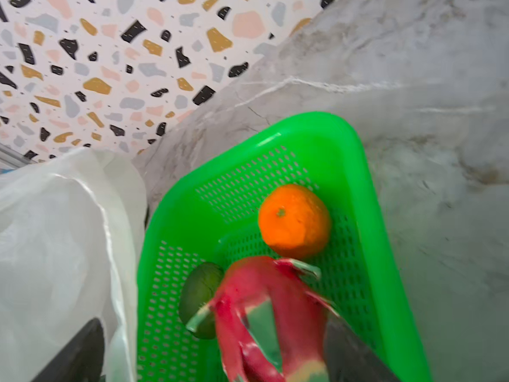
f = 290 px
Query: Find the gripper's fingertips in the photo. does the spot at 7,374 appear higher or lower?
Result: lower
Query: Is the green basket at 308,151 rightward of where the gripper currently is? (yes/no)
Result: yes
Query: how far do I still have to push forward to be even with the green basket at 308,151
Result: 19.5 cm
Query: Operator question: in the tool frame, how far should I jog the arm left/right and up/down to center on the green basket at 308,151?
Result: right by 9.4 cm and down by 2.6 cm
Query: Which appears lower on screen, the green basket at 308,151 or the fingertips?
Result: the fingertips
